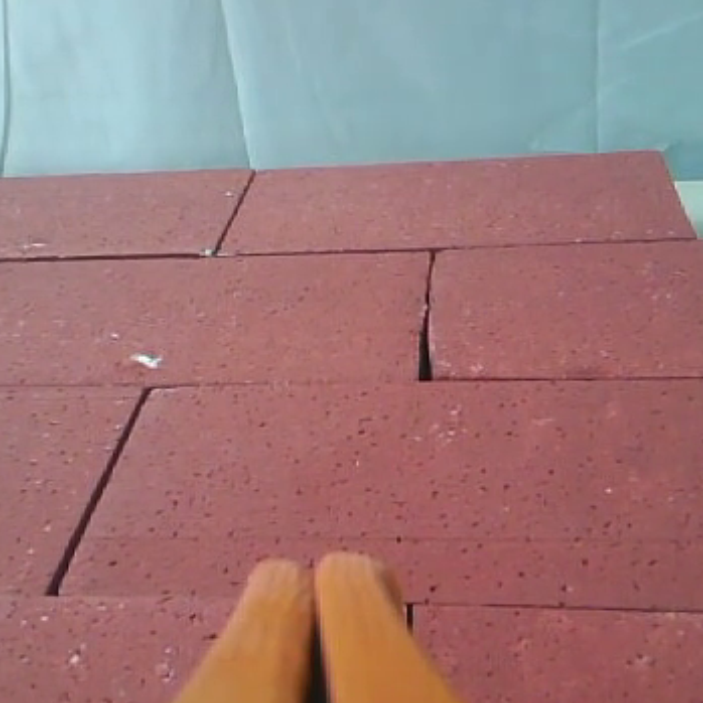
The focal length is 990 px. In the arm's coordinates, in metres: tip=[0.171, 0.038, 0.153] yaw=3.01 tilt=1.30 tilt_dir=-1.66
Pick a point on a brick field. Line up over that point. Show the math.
Brick field: at (448, 464)
Spot straight below the gripper: below the image
Gap right in the image ~ 0.029 m
Gap up in the image ~ 0.182 m
Image right, in the arm's axes = (cos(yaw), sin(yaw)) = (cos(3.01), sin(3.01)) = (-0.991, 0.131)
Image up, in the arm's axes = (-sin(yaw), cos(yaw)) = (-0.131, -0.991)
Move = gap right * image right + gap up * image up = 0.029 * (-0.991, 0.131) + 0.182 * (-0.131, -0.991) = (-0.053, -0.177) m
New position = tip + move = (0.171, 0.038) + (-0.053, -0.177) = (0.118, -0.139) m
Length of the move = sqrt((-0.053)**2 + (-0.177)**2) = 0.185 m
Already lined up (within 0.02 m)? 0.185 >= 0.02, so no
